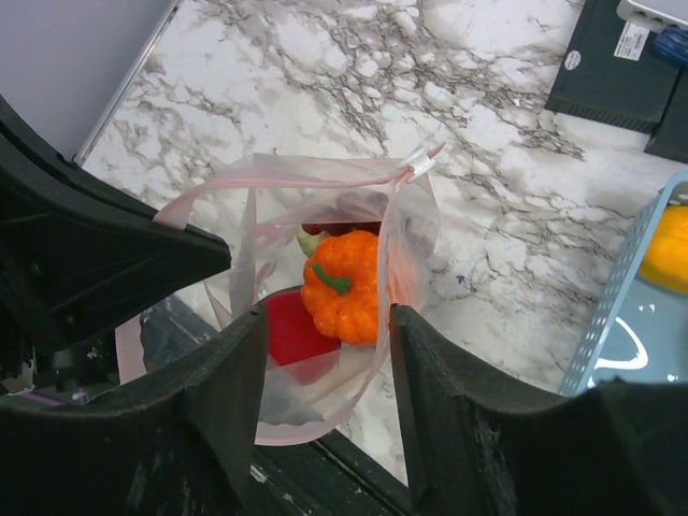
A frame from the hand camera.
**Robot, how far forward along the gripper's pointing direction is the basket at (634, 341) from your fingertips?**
11.1 cm.

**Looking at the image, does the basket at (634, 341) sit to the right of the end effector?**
Yes.

